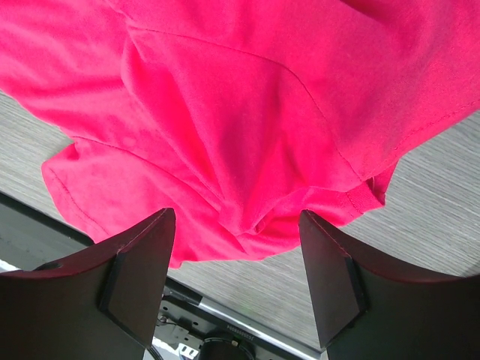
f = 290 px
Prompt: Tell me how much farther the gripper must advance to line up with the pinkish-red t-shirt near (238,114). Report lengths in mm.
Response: ~70 mm

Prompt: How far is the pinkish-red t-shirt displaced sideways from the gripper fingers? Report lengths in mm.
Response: 1 mm to the right

